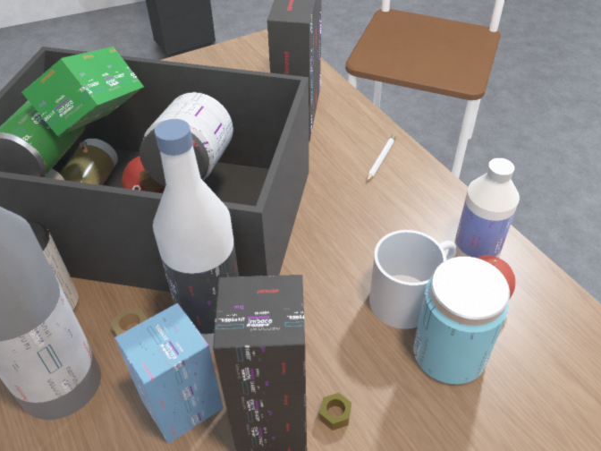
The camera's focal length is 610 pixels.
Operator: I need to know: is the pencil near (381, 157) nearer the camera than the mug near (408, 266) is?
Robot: No
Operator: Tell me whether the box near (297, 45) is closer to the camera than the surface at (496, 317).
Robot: No
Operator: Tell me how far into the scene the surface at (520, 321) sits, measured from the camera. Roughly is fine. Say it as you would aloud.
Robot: Seventy-four centimetres
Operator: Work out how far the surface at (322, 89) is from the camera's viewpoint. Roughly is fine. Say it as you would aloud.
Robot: One hundred nine centimetres
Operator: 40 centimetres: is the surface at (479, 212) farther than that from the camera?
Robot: Yes
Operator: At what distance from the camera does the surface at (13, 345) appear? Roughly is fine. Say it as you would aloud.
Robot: Fifty-seven centimetres
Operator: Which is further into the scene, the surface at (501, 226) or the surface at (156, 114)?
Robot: The surface at (156, 114)
